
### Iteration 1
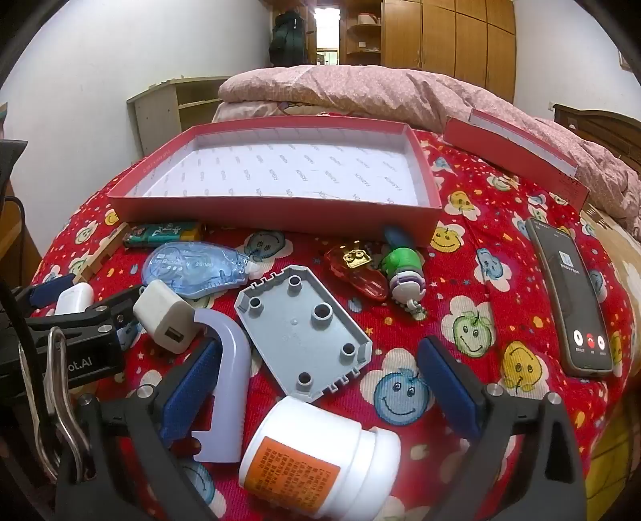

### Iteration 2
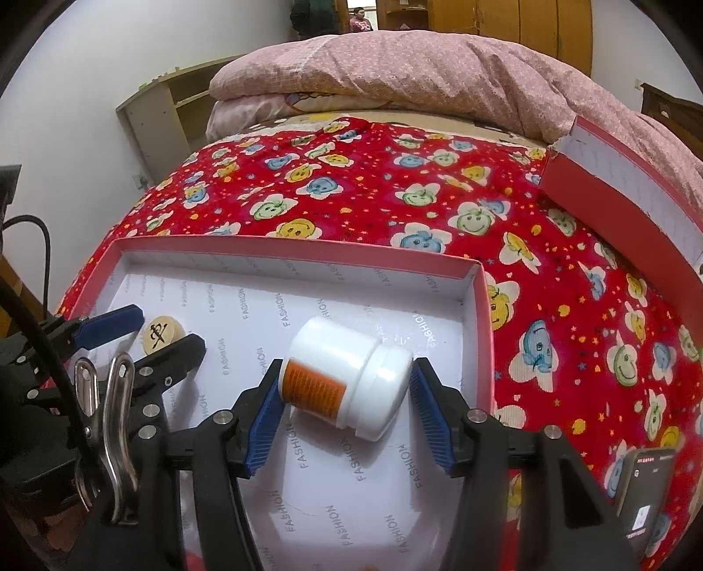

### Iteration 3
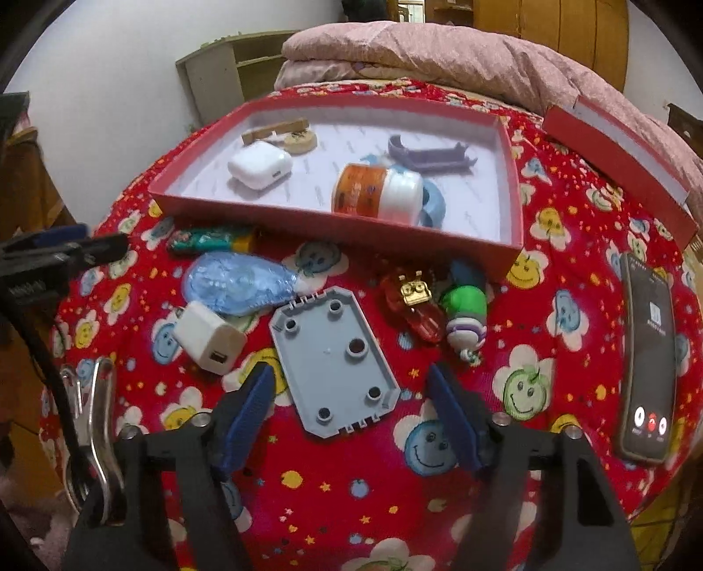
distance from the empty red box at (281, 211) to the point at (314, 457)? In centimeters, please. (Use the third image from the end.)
12.7


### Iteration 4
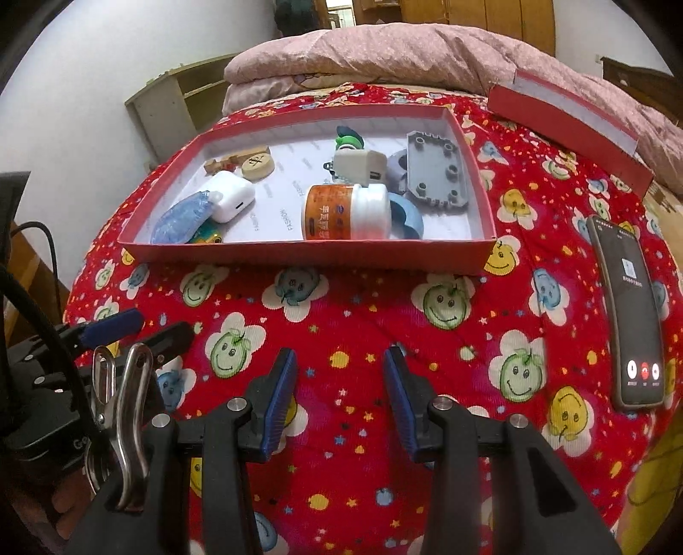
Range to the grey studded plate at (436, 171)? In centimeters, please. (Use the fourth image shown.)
16.8

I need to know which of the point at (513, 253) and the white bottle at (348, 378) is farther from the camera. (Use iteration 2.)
point at (513, 253)

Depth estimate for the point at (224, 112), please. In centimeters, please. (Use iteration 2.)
54.5

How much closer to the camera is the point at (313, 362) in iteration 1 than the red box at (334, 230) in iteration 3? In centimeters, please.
4.0

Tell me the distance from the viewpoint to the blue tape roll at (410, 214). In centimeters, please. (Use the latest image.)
14.6

